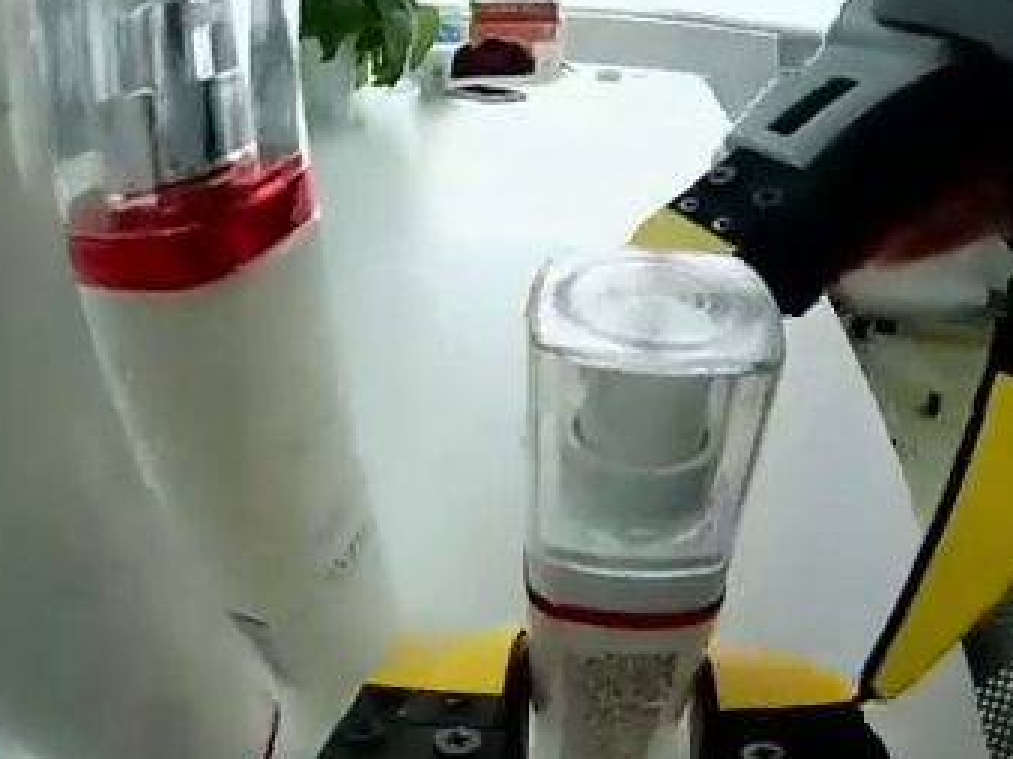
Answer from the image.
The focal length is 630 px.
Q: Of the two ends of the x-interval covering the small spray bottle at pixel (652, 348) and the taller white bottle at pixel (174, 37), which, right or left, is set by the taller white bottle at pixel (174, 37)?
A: left
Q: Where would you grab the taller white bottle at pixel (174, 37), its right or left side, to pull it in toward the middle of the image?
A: right
